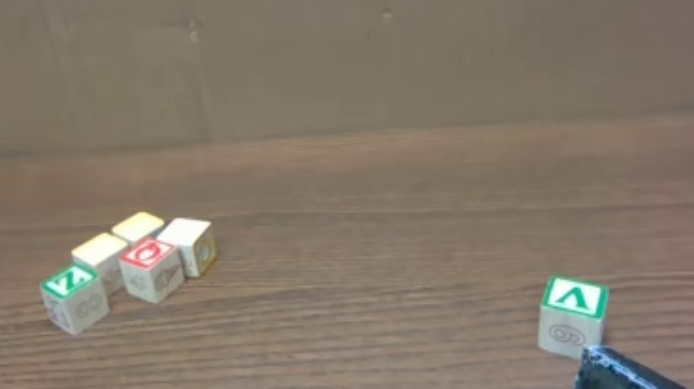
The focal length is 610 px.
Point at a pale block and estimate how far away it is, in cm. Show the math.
Pixel: (570, 307)
Edges: (565, 354), (579, 280)
Span in pixels = √((579 - 565)² + (354 - 280)²) = 75 px
Physical span ≈ 4.0 cm
Depth = focal length × physical span / span in pixels = 610 × 4.0 / 75 = 32.5 cm
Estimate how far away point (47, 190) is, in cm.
59.7
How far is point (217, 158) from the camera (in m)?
0.615
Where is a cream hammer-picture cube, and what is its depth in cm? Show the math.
Pixel: (74, 290)
Edges: (47, 314), (102, 284)
Span in pixels = √((102 - 47)² + (314 - 284)²) = 63 px
Physical span ≈ 4.0 cm
Depth = focal length × physical span / span in pixels = 610 × 4.0 / 63 = 38.7 cm
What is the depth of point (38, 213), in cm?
55.8
